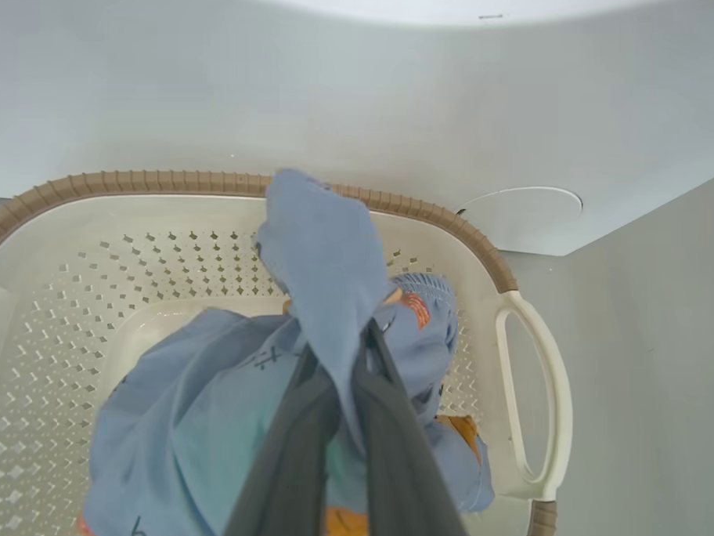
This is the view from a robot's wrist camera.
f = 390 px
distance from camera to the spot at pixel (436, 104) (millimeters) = 209
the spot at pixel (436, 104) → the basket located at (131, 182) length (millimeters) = 166
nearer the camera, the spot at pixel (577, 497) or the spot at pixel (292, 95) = spot at pixel (292, 95)
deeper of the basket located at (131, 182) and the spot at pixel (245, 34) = basket located at (131, 182)
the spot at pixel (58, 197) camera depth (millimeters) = 180
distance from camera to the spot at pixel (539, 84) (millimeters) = 195
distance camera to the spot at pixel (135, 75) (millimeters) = 184
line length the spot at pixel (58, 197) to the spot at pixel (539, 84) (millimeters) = 244
